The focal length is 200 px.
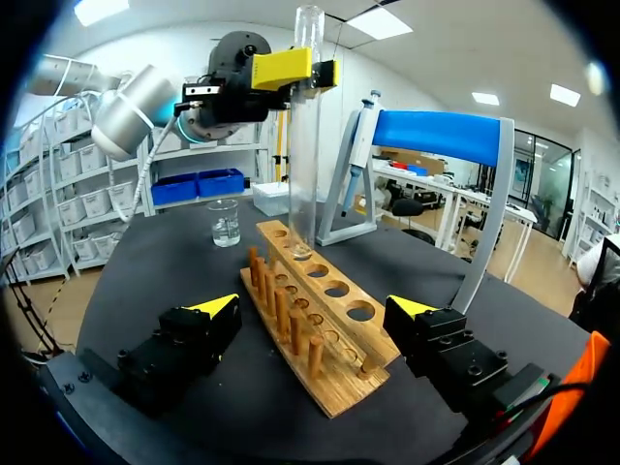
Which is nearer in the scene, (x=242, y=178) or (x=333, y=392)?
(x=333, y=392)

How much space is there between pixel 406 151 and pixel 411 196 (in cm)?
80.4

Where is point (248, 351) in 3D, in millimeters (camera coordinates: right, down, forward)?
(-70, 134, 181)

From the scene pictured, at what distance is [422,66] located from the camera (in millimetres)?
2311

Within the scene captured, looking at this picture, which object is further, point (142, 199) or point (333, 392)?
point (142, 199)

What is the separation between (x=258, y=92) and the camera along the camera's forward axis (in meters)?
0.15

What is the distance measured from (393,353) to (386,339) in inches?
0.47

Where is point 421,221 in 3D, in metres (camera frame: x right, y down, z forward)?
(1.658, -0.074, 2.844)

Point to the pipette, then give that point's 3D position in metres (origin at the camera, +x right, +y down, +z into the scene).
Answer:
(360, 135), at (0.075, -0.147, 0.301)

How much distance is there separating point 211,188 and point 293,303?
1.61 meters

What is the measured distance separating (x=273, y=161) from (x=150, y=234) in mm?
1538

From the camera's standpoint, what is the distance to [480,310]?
216 millimetres

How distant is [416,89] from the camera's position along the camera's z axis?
10.721 ft

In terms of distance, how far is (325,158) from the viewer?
275.6 centimetres

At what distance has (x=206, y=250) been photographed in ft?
1.20

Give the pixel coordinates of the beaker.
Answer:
[224, 220]

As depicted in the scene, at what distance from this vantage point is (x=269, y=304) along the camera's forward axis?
21.1 centimetres

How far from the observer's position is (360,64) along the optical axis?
2450mm

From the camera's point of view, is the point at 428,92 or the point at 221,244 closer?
the point at 221,244
